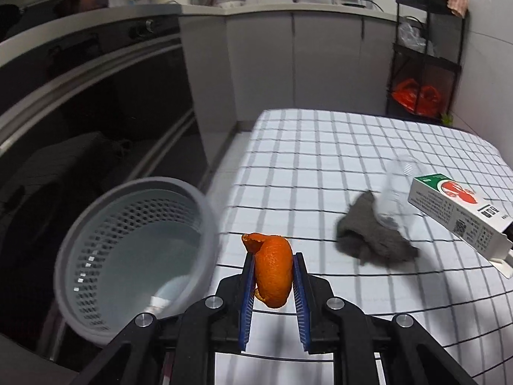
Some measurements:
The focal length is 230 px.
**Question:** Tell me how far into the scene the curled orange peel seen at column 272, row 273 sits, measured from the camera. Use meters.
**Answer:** 0.104

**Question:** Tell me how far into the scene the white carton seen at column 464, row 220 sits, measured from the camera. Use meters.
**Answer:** 0.126

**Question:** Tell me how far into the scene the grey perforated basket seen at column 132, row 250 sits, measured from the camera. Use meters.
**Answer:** 0.382

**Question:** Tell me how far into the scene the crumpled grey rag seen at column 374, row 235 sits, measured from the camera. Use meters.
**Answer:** 0.226

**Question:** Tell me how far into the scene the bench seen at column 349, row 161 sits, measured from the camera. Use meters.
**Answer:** 0.386

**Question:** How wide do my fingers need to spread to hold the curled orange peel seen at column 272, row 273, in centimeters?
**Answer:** 1.9

